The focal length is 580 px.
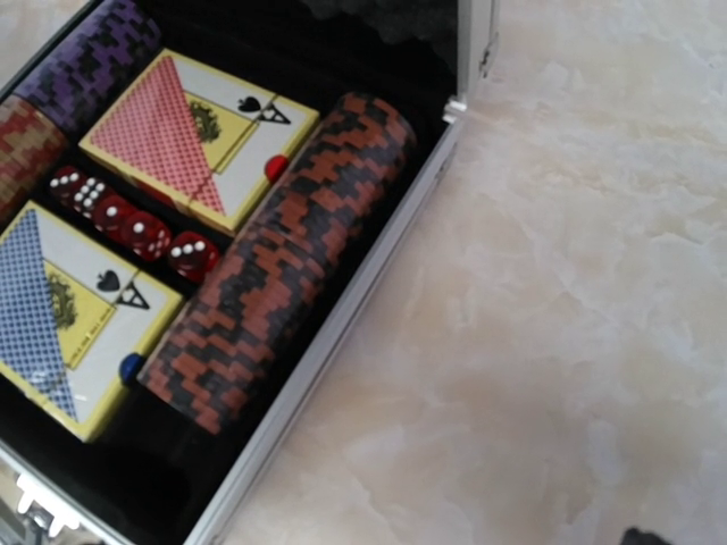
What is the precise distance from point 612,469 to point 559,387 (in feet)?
0.125

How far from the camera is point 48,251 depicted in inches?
8.72

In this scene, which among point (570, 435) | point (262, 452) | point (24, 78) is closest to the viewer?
point (262, 452)

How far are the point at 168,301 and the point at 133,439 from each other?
0.172ft

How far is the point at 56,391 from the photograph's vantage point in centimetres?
19.9

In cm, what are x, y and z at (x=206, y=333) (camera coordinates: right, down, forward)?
(-5.0, 2.0, 18.6)

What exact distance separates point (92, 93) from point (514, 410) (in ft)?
0.752

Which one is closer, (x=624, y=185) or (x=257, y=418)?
(x=257, y=418)

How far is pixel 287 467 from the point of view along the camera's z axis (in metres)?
0.212

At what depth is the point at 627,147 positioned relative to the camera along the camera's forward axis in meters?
0.263

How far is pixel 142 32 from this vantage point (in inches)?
10.08

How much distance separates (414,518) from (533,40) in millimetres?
244

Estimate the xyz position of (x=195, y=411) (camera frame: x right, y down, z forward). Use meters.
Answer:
(-0.052, 0.045, 0.179)

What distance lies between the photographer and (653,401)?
21.6 cm

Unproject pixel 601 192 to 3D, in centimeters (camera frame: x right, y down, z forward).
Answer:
(11.2, -3.7, 25.4)

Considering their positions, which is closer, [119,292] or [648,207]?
[119,292]

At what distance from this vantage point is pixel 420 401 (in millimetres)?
220

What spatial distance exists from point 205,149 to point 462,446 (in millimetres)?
159

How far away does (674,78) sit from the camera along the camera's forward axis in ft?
0.919

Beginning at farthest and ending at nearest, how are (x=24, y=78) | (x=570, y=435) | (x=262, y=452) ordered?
1. (x=24, y=78)
2. (x=570, y=435)
3. (x=262, y=452)

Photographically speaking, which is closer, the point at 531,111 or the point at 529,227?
the point at 529,227

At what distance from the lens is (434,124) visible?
0.231m

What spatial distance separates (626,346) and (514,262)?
5.9 cm
